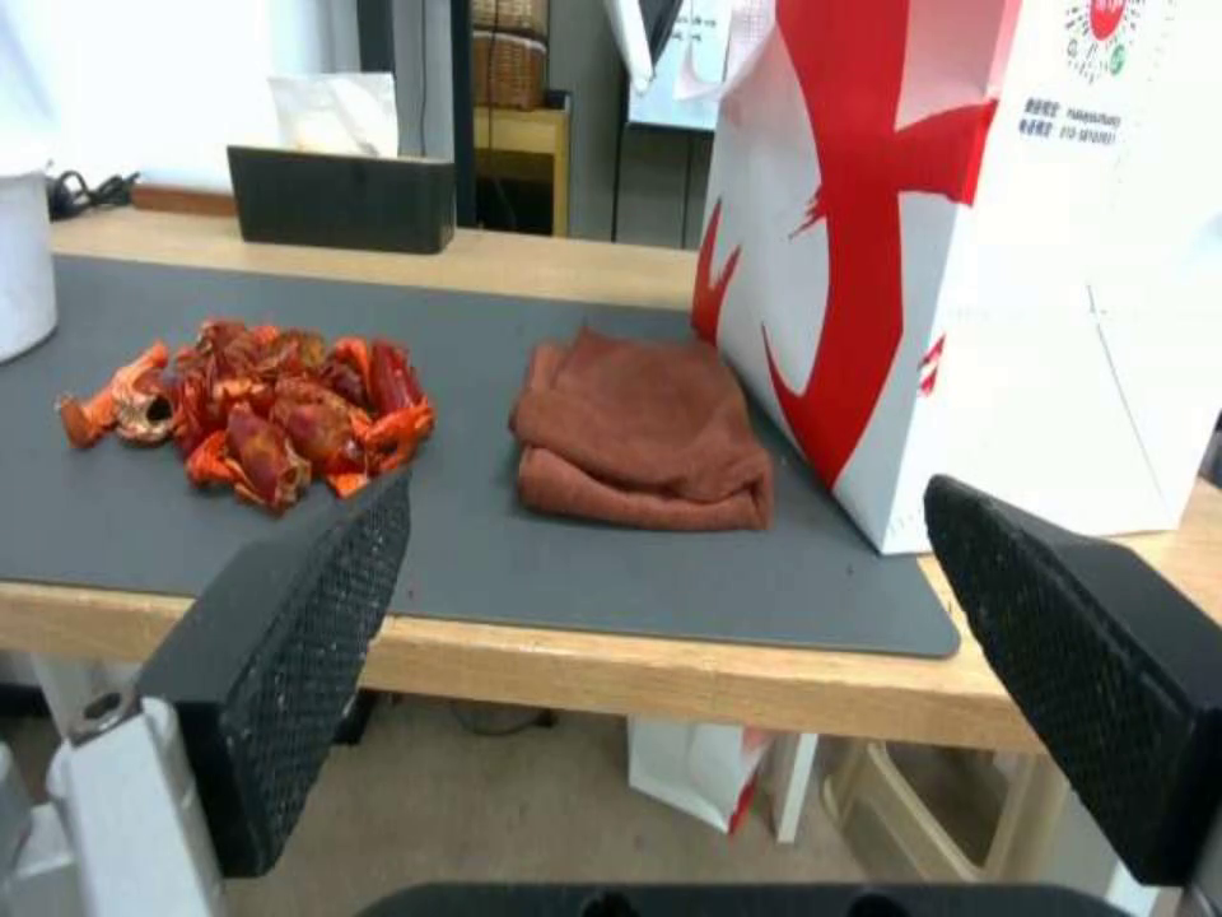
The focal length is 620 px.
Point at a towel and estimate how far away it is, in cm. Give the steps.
Pixel: (634, 434)
Edges: (511, 417), (757, 443)
Size in the image = √((757 - 511)² + (443 - 417)²) = 247 px
Real size ≈ 13.7 cm
Depth = focal length · real size / size in the image = 620 · 13.7 / 247 = 34.4 cm
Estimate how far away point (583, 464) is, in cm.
31.4
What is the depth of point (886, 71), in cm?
28.3
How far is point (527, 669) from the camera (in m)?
0.25
